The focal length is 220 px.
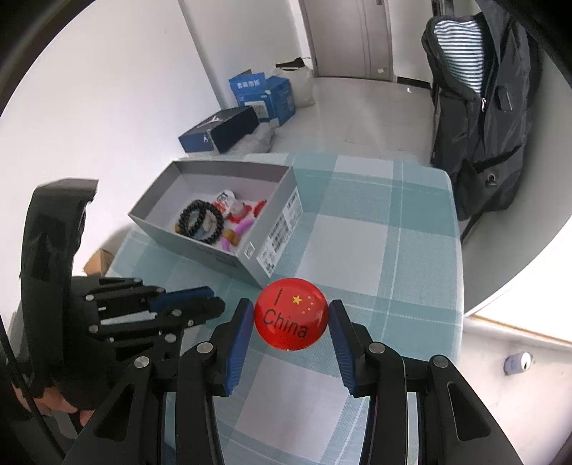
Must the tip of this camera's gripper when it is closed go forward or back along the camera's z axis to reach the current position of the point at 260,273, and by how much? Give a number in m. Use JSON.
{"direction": "forward", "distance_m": 0.052}

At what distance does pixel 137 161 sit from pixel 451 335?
114.9 centimetres

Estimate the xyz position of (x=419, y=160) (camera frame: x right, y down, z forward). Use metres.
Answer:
(0.600, -0.412, 0.851)

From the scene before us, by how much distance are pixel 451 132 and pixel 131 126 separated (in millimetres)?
1117

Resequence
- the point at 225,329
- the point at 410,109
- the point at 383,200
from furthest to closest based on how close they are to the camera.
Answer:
1. the point at 410,109
2. the point at 383,200
3. the point at 225,329

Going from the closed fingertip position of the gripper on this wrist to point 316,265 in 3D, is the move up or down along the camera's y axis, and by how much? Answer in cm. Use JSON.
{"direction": "up", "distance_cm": 2.0}

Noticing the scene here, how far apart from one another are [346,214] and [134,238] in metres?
0.30

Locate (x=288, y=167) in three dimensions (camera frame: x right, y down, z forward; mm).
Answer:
(-3, -70, 184)

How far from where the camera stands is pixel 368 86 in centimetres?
149.7

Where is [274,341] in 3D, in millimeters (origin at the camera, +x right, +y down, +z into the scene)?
(-9, 49, 107)

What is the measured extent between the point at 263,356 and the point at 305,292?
8.3 cm

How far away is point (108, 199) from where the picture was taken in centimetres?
69.3

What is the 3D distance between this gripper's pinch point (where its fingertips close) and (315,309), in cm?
1.8

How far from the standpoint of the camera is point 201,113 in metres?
0.98

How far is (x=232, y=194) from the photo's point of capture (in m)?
0.25

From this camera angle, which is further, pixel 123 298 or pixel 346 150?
pixel 346 150

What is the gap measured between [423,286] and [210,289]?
0.601ft

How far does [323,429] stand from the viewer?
0.12 meters

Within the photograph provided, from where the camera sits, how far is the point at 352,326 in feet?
0.30

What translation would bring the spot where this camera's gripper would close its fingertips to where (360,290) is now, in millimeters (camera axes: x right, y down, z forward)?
(57, -1, 46)

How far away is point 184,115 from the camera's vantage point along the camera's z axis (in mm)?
896

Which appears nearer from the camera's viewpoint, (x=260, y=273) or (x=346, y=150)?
(x=260, y=273)

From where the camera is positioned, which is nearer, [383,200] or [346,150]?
[383,200]

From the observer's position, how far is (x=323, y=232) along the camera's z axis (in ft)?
0.70

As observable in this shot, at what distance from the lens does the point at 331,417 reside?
0.12 m

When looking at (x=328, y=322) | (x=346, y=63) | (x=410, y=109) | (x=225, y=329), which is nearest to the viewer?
(x=225, y=329)

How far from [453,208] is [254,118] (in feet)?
3.57
